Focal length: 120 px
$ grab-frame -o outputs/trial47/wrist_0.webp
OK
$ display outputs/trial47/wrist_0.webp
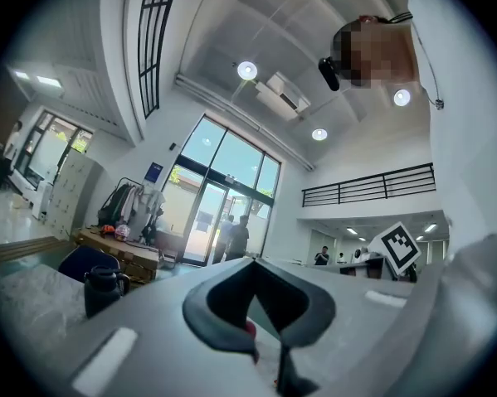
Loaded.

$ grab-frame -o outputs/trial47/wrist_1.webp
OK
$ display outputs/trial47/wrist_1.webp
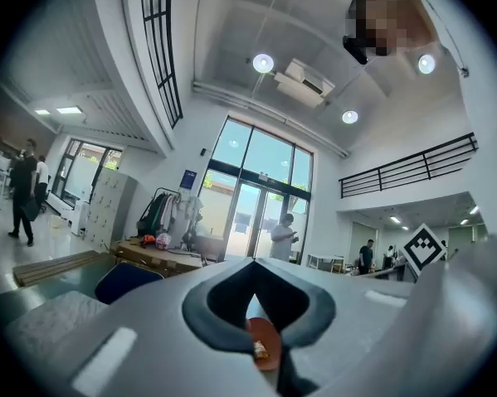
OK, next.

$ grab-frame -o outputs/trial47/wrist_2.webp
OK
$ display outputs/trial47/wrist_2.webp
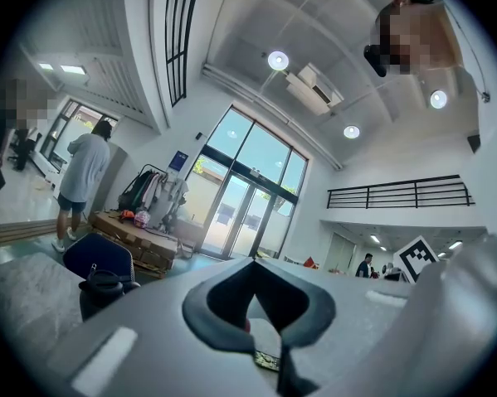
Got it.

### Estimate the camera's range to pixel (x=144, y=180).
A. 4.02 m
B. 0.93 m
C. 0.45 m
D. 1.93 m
D. 1.93 m

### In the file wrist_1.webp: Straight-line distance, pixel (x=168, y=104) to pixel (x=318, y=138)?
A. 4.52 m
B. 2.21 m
A. 4.52 m

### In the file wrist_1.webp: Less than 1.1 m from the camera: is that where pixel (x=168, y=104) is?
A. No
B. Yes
A. No

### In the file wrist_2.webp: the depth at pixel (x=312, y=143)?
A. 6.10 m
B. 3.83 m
B. 3.83 m

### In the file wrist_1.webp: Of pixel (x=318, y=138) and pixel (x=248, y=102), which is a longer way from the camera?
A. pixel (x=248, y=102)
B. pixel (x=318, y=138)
B. pixel (x=318, y=138)

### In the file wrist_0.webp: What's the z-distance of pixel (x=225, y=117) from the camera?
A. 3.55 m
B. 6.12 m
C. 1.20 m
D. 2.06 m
A. 3.55 m

